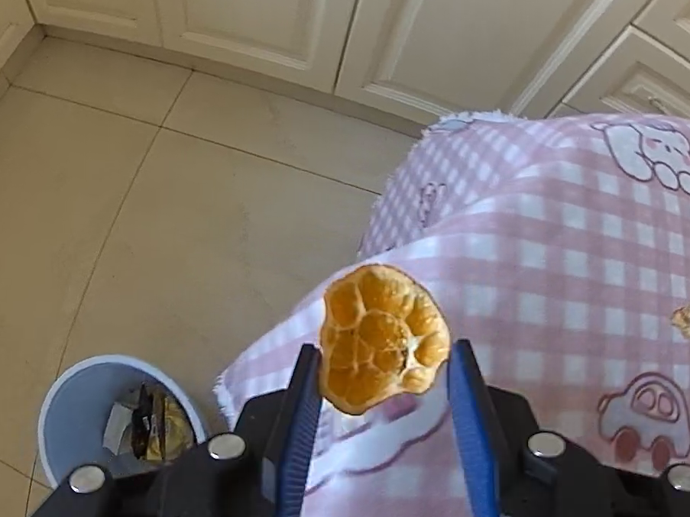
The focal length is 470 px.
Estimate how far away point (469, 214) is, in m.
0.208
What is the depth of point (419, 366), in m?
0.121
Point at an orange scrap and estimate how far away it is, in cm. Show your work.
Location: (384, 336)
Opposite edges: (384, 399), (386, 265)
Size in pixels = √((386 − 384)² + (399 − 265)²) = 134 px
Actual size ≈ 3.7 cm
Depth = focal length × actual size / size in pixels = 470 × 3.7 / 134 = 13.0 cm
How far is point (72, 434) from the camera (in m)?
0.543
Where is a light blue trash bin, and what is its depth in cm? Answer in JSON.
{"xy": [79, 402], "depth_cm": 55.4}
